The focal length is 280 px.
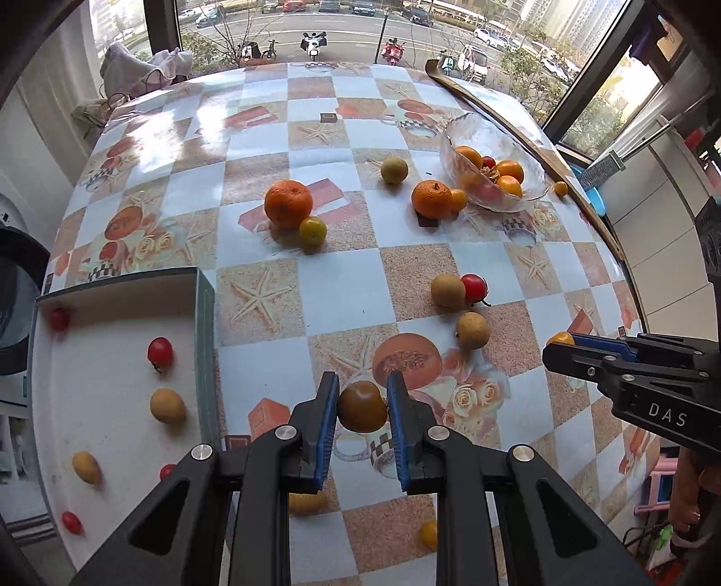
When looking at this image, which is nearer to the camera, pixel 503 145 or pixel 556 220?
pixel 503 145

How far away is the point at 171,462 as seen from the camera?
0.456 feet

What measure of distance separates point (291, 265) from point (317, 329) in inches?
2.17

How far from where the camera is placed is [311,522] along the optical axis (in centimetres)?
14.8

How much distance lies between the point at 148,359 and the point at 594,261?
50.2 cm

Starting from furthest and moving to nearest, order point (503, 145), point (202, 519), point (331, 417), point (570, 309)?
point (503, 145)
point (570, 309)
point (331, 417)
point (202, 519)

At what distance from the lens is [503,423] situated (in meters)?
0.191

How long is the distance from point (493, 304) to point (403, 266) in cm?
8.7

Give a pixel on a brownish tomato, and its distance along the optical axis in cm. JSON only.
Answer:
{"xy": [362, 407], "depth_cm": 11.0}

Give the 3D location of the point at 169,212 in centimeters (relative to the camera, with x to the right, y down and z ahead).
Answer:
(-18.3, -9.0, 20.6)

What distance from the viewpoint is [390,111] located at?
30.0 centimetres

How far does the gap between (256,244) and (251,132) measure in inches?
6.33

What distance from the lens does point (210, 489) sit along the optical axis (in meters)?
0.054

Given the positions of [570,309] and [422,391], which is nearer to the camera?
[422,391]

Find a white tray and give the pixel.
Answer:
(113, 298)

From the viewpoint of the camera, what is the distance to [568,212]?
0.984 ft

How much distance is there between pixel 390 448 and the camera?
0.175m

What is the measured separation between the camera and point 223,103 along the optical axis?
27.1 cm

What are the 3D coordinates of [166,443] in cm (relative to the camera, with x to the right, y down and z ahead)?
(-14.0, 9.6, 14.3)
